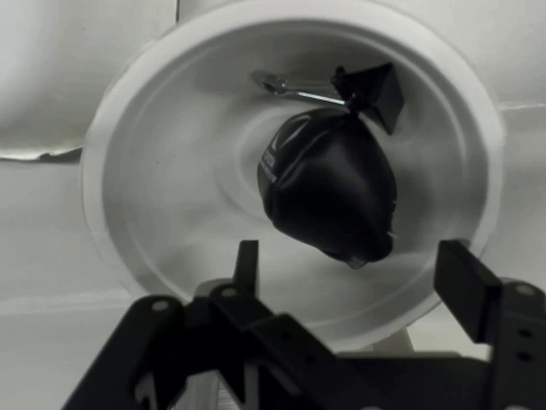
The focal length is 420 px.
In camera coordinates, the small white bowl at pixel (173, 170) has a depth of 182 millimetres.
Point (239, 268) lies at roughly 136 millimetres from the camera.
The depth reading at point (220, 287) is 122 millimetres.
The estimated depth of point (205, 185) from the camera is 195 millimetres.
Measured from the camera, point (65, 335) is 269 millimetres away.
